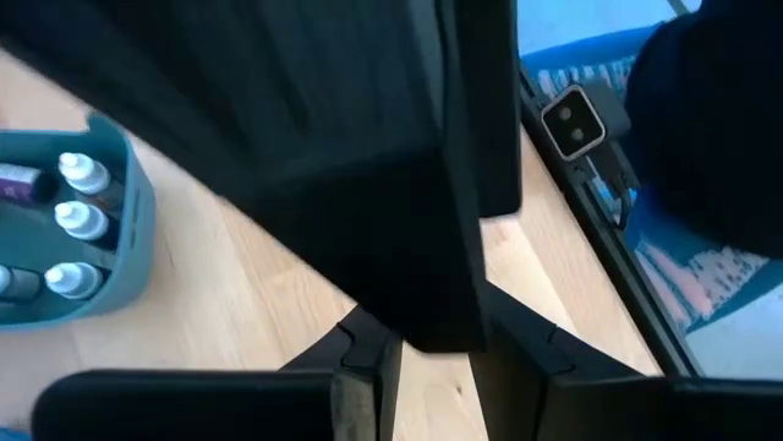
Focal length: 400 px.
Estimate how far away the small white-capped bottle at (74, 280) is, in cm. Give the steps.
Physical size: about 1.8 cm
Opposite edges: (74, 262), (74, 299)
Apparent size = 299 - 262 = 37 px
Depth = focal length * physical size / apparent size = 400 * 1.8 / 37 = 19.5 cm
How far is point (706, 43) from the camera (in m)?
0.557
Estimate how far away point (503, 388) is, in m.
0.076
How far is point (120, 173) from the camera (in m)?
0.228
